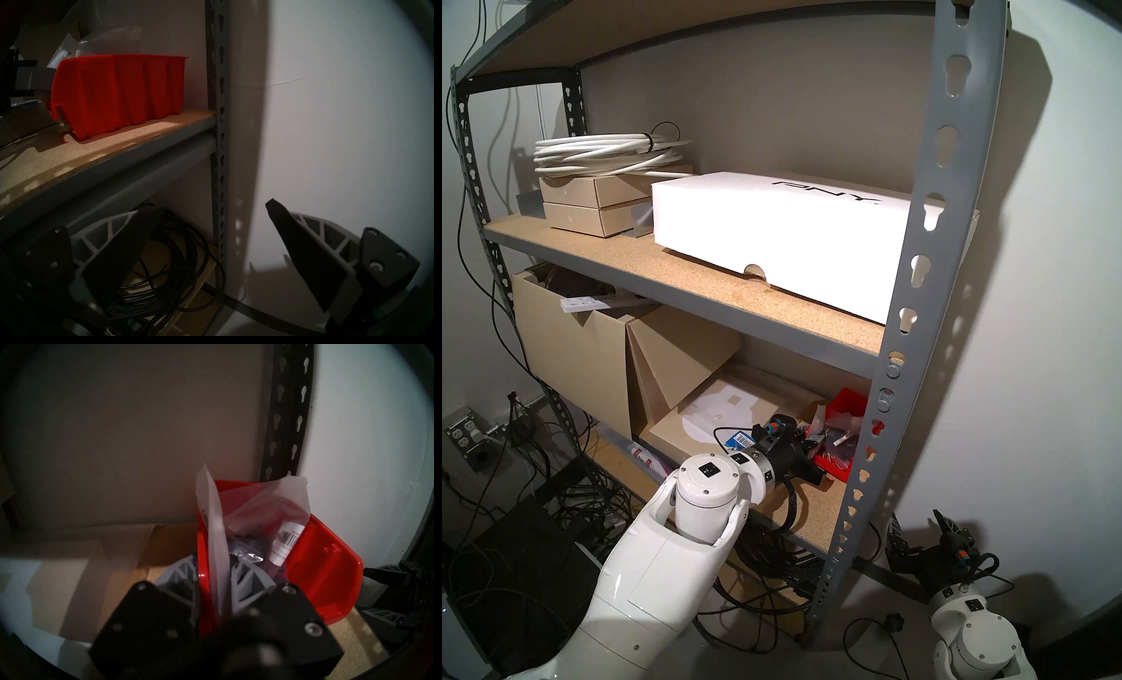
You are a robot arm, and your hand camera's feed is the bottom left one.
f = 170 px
**Question:** What distance separates the spot at pixel (322, 379) from the camera? Reply in plain English.
**Answer:** The range from the camera to the spot at pixel (322, 379) is 8 inches.

**Question:** Is it more than 20 inches from the camera to the spot at pixel (338, 502)?
**Answer:** no

**Question:** depth from camera for the spot at pixel (327, 406)
Reply in plain English.
**Answer:** The z-distance from the camera to the spot at pixel (327, 406) is 9 inches.

**Question:** Quick one: the spot at pixel (312, 578) or the spot at pixel (145, 435), which is farther out from the camera? Reply in plain English.
**Answer:** Between the spot at pixel (145, 435) and the spot at pixel (312, 578), the more distant from the lens is the spot at pixel (145, 435).

**Question:** Quick one: depth of the spot at pixel (92, 604)? Reply in plain English.
**Answer:** The camera is separated from the spot at pixel (92, 604) by 4 inches.

**Question:** Depth of the spot at pixel (168, 581) from the viewer? Reply in plain English.
**Answer:** The spot at pixel (168, 581) has a depth from the camera of 3 inches.

